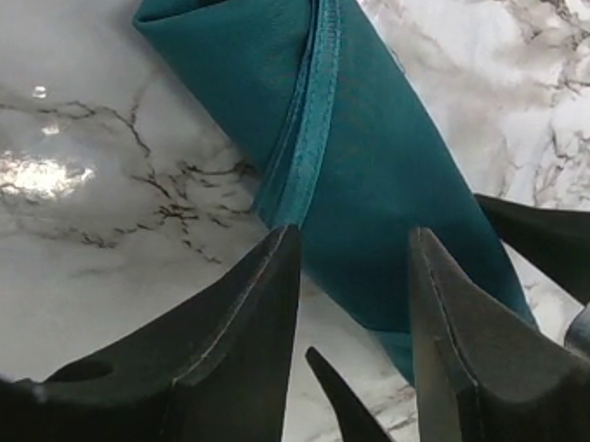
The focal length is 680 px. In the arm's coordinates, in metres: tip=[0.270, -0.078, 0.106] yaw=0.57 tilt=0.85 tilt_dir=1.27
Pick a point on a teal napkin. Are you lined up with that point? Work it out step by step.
Teal napkin: at (250, 13)
Spot straight below the gripper: (169, 135)
Gap right in the image ~ 0.013 m
Gap up in the image ~ 0.041 m
Image right, in the arm's axes = (cos(yaw), sin(yaw)) = (cos(0.57), sin(0.57)) = (0.842, 0.540)
Image up, in the arm's axes = (-sin(yaw), cos(yaw)) = (-0.540, 0.842)
Move = gap right * image right + gap up * image up = 0.013 * (0.842, 0.540) + 0.041 * (-0.540, 0.842) = (-0.011, 0.042) m
Goal = tip + move = (0.270, -0.078) + (-0.011, 0.042) = (0.259, -0.036) m
Length of the move = sqrt((-0.011)**2 + 0.042**2) = 0.043 m
Lined up (within 0.02 m)? 0.043 >= 0.02, so no
